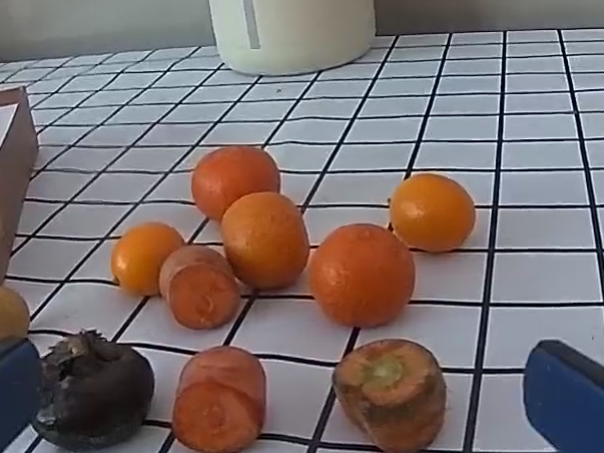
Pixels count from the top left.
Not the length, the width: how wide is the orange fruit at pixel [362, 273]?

Probably around 3.8 cm.

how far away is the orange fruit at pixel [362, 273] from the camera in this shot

Approximately 26.3 cm.

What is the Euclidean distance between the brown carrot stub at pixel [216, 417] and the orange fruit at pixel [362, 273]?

Best guess: 7.7 cm.

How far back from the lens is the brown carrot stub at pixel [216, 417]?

Close to 21.6 cm.

